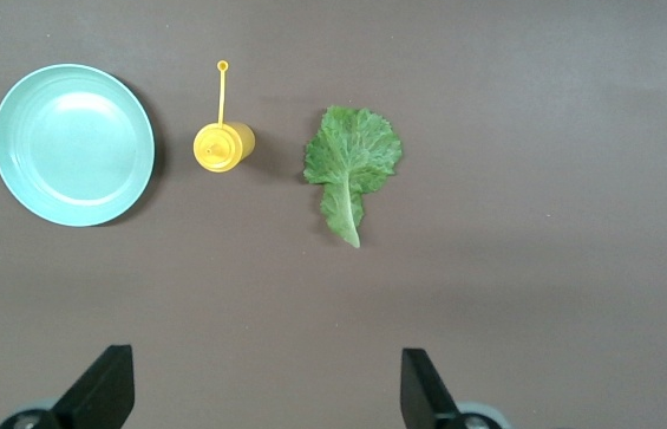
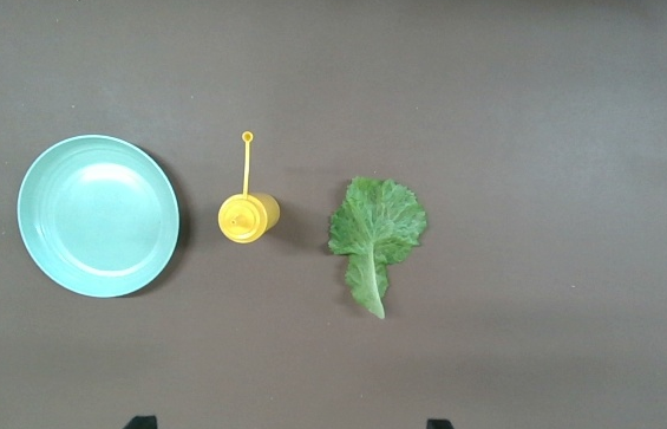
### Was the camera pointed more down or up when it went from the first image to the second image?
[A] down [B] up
B

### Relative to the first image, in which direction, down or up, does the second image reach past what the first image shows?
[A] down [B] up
B

